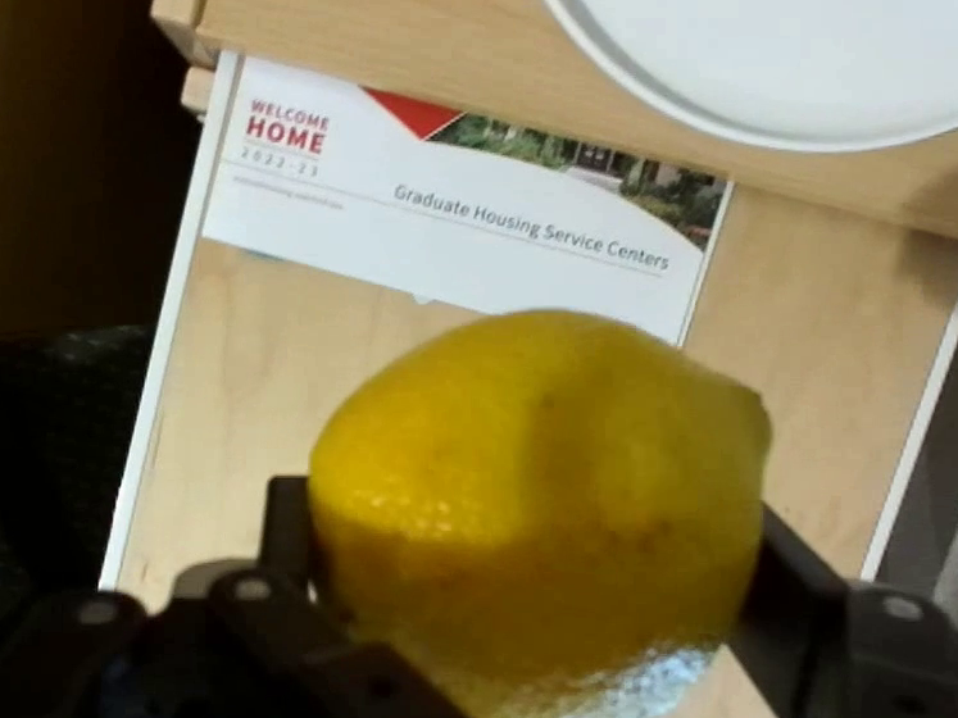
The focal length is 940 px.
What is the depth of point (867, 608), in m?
0.122
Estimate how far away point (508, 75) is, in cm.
38.1
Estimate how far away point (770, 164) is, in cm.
38.4
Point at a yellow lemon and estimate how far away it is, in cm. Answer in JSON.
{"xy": [536, 471], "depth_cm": 13.2}
